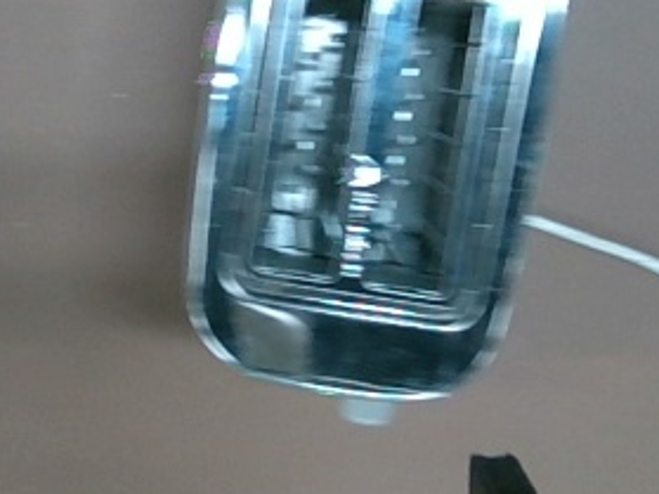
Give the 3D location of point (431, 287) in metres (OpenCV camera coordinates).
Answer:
(0.047, 0.018, 0.442)

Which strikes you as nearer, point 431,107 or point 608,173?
point 431,107

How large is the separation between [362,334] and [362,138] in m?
0.091

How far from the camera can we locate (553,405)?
64.4 centimetres

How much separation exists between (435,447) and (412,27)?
33.3cm

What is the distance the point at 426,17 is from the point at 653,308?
1.018ft

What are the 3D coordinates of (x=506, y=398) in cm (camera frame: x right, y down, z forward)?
(11.8, 10.0, 64.2)

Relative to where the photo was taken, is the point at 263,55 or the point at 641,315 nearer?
the point at 263,55

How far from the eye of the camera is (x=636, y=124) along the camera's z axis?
60.7 cm

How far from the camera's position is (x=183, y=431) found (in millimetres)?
633

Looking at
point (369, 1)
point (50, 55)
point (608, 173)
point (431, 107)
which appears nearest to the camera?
point (369, 1)

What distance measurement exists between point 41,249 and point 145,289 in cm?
7.4

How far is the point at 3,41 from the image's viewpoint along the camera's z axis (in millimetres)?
571

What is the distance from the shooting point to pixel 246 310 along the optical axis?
42.9 cm

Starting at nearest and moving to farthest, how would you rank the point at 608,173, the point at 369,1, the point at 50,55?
the point at 369,1 → the point at 50,55 → the point at 608,173

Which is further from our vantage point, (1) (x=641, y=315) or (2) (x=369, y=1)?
(1) (x=641, y=315)

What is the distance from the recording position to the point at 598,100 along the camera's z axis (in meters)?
0.603

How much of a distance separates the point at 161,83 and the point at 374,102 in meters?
0.218

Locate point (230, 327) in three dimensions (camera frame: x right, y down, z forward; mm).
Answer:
(-47, 37, 432)

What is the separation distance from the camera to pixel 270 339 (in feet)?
1.420

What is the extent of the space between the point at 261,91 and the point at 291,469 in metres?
0.320

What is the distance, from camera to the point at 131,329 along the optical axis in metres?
0.616

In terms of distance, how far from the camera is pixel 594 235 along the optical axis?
0.621 metres
